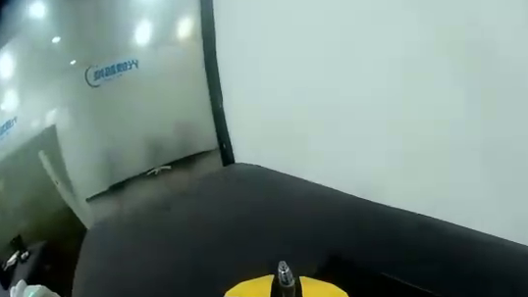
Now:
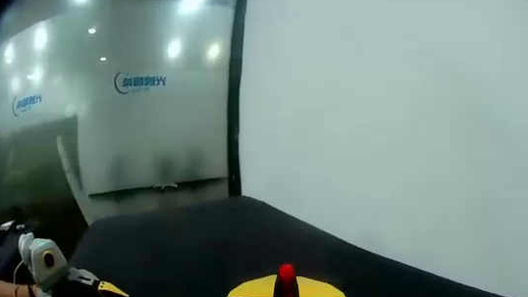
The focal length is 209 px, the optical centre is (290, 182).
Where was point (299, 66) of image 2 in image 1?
[277, 19]
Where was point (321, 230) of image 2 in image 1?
[325, 187]
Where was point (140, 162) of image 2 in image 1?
[128, 151]
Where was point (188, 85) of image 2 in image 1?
[163, 62]
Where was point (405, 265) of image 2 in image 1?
[419, 215]
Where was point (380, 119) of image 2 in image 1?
[374, 62]
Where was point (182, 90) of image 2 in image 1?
[157, 68]
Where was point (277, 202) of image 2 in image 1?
[274, 163]
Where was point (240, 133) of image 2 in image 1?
[225, 99]
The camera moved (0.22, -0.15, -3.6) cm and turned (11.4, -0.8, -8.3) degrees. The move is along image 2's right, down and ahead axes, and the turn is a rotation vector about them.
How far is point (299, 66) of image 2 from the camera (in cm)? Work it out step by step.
Match in image 1: (277, 19)
Lens distortion: too large to triangulate
Depth by eye ≈ 55.4 cm
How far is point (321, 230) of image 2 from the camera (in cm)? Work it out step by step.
Match in image 1: (325, 187)
Lens distortion: small
Without the rotation = (325, 187) rotated by (-11.4, 0.8, 8.3) degrees = (325, 235)
Parallax in y = 235 - 230 = 5 px, too small to triangulate
Depth by eye ≈ 57.1 cm
